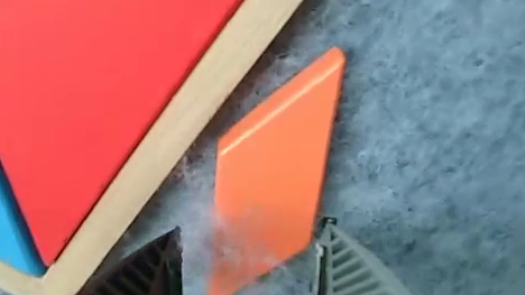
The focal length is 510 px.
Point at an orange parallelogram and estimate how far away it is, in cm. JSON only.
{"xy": [274, 153], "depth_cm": 11.5}
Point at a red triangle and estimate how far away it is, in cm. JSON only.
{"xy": [74, 57], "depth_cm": 10.6}
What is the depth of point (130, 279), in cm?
10.8
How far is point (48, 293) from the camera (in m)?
0.136
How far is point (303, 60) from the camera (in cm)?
11.3
